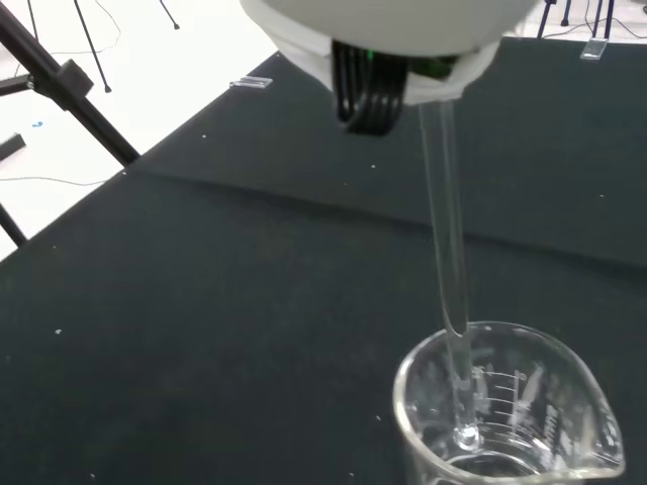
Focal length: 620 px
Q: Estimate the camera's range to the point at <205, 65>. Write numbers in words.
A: two hundred fifty-eight centimetres
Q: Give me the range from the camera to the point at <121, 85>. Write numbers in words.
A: two hundred fifty-five centimetres
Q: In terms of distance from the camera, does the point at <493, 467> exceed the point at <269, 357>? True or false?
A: false
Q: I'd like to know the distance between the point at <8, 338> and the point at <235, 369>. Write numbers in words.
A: sixteen centimetres
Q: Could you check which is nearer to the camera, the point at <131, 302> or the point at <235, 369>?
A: the point at <235, 369>
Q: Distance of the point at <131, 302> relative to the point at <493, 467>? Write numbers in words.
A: twenty-six centimetres
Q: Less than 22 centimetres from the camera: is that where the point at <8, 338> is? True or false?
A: false
